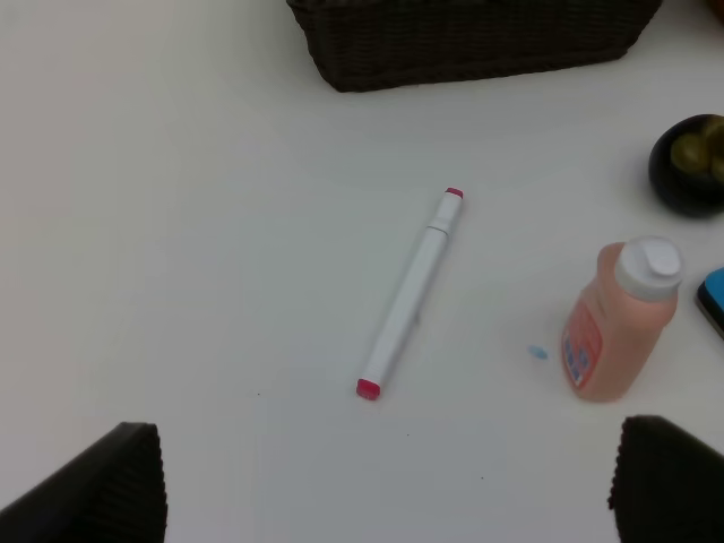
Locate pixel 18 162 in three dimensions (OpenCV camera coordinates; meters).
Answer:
(-0.228, -0.071, 0.464)

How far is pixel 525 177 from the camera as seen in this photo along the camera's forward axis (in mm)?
456

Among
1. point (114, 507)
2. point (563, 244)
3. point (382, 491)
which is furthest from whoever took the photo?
point (563, 244)

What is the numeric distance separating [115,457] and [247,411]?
0.906ft

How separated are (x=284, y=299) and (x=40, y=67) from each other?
0.280 meters

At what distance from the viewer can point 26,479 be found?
1.128ft

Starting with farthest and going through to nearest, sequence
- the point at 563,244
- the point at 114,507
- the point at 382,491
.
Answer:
the point at 563,244, the point at 382,491, the point at 114,507

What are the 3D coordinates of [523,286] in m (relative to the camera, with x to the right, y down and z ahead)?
(0.096, 0.011, 0.408)

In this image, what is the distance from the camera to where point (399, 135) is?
0.478m

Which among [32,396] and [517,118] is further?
[517,118]

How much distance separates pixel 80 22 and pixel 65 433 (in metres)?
0.342

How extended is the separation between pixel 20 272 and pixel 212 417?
15.5 cm

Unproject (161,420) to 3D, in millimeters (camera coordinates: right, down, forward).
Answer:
(-104, 79, 361)

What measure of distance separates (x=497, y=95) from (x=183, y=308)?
269 millimetres

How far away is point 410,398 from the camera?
36.8 cm

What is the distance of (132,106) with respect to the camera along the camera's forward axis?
49.3 cm

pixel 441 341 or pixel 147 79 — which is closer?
pixel 441 341

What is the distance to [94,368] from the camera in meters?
0.378

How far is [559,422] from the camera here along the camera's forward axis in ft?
1.183

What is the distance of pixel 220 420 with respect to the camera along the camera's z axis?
361 mm

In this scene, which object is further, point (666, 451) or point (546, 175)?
point (546, 175)

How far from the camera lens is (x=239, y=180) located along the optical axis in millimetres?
455

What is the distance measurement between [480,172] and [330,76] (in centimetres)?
12.4
